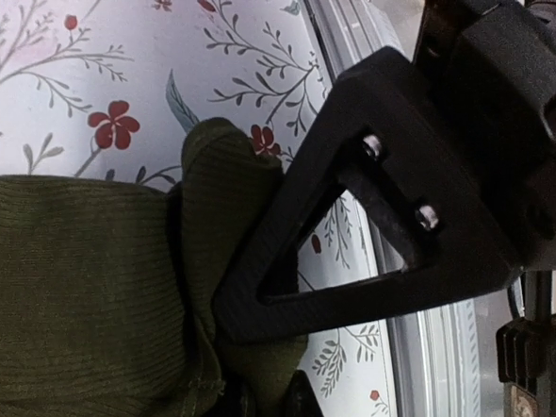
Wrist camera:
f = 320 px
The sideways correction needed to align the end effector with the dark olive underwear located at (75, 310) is 44 mm to the left.
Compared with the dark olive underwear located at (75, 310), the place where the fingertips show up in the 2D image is lower.
